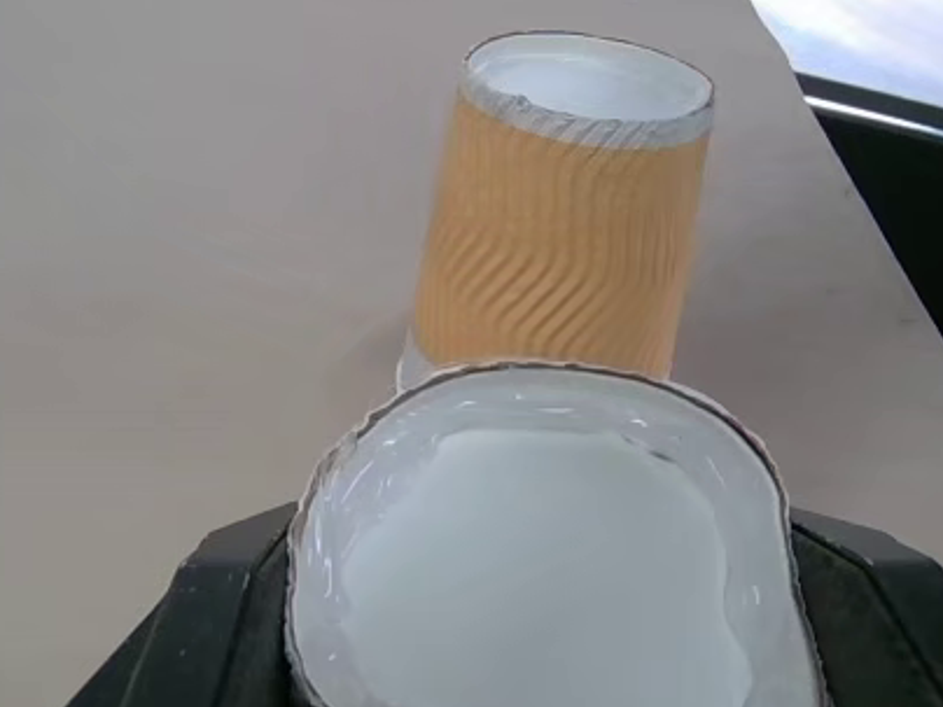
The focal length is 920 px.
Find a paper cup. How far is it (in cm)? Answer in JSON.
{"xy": [575, 152], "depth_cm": 17.8}
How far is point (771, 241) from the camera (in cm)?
32.0
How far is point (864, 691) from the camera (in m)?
0.075
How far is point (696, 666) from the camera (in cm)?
8.1
